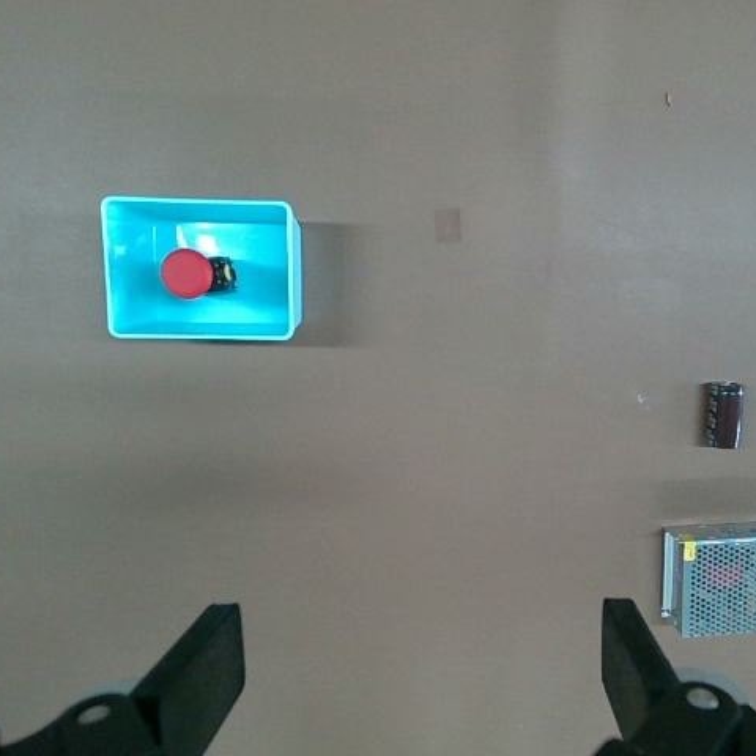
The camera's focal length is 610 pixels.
What's the grasp width for the red cap @ (185,271) (cm)? No need to be exact.
Answer:
4
Tell me the distance from the viewpoint to the red cap @ (185,271). (Unit: cm) No need to be exact.
Answer:
46
